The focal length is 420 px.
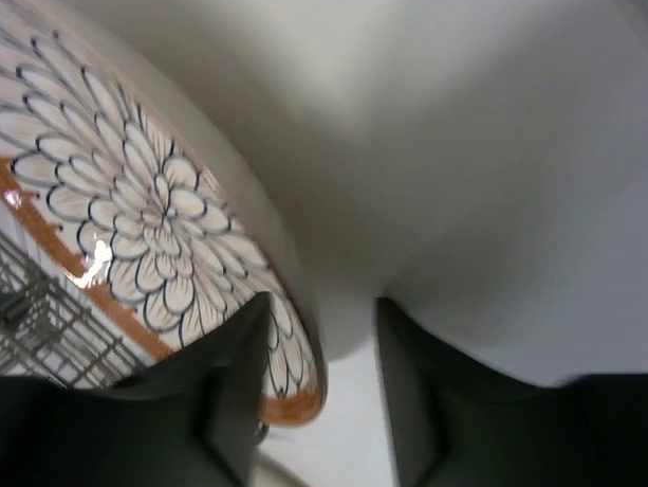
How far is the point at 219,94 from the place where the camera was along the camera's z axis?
12.5 cm

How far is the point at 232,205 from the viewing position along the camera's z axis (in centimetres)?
9.5

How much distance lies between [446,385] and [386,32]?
0.070 meters

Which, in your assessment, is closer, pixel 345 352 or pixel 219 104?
pixel 219 104

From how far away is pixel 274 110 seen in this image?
0.117 meters

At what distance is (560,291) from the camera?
10.0cm

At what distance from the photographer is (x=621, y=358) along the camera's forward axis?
0.336 feet

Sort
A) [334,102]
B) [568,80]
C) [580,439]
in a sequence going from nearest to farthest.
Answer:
[580,439] < [568,80] < [334,102]

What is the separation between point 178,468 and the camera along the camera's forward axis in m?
0.061

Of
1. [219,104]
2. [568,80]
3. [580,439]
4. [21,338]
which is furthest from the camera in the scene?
[21,338]

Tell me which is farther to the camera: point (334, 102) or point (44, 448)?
point (334, 102)

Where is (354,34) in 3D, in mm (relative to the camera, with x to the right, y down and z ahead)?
(7, -45, 89)

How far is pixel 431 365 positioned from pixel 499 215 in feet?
0.128

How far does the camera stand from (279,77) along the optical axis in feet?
0.354

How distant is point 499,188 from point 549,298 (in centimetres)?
3.3

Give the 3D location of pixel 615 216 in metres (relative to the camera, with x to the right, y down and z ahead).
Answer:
(0.058, -0.005, 0.082)

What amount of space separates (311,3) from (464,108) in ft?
0.133

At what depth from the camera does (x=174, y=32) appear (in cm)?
11.9

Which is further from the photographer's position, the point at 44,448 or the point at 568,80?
the point at 568,80

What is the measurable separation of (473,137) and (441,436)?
0.196ft

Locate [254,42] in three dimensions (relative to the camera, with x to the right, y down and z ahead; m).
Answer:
(-0.018, -0.051, 0.106)

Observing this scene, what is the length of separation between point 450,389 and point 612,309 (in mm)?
54

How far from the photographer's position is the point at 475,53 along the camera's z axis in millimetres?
78
